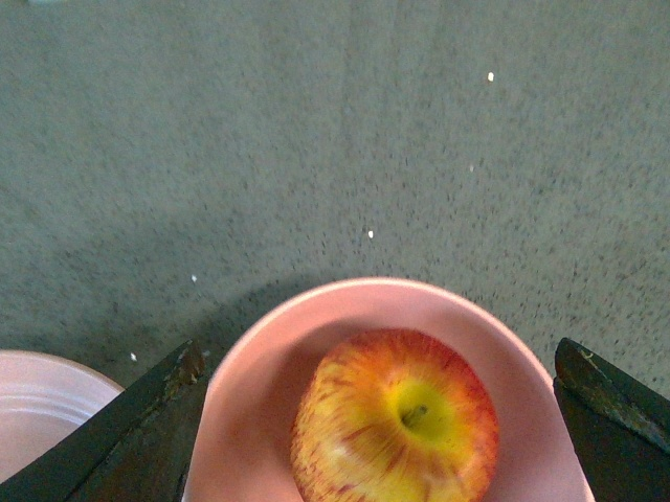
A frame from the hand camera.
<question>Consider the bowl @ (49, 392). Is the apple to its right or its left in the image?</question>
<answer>right</answer>
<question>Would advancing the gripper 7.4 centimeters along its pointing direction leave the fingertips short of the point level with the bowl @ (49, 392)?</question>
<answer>no</answer>
